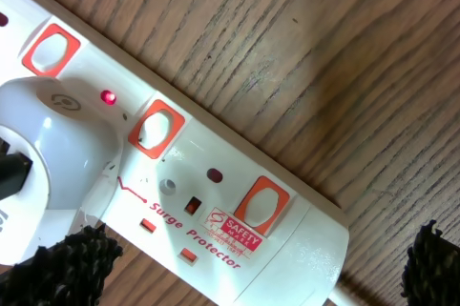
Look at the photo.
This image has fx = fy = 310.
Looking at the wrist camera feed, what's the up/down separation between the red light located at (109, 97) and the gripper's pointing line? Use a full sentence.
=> According to the wrist camera, the red light located at (109, 97) sits relative to the claw's center line at 3.2 centimetres up.
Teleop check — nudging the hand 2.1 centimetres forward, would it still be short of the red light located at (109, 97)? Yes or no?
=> Yes.
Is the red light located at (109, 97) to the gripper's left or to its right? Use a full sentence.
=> For alignment with the red light located at (109, 97), the direction of travel is left.
